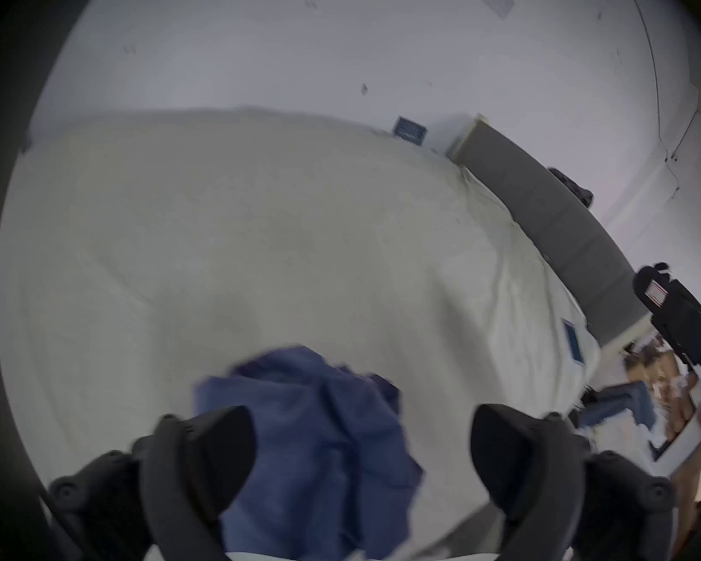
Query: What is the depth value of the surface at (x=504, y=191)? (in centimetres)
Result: The z-distance from the camera to the surface at (x=504, y=191) is 86.9 centimetres.
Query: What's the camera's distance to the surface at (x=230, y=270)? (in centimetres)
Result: From the viewpoint of this photo, the surface at (x=230, y=270) is 28.4 centimetres away.
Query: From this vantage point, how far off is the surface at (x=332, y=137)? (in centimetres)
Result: The z-distance from the camera to the surface at (x=332, y=137) is 70.0 centimetres.
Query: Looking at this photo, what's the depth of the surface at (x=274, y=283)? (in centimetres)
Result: In this image, the depth of the surface at (x=274, y=283) is roughly 29.9 centimetres.
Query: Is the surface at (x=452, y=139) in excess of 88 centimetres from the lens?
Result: Yes.
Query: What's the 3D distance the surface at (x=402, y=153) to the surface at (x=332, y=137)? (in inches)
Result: The distance of the surface at (x=402, y=153) from the surface at (x=332, y=137) is about 11.5 inches.
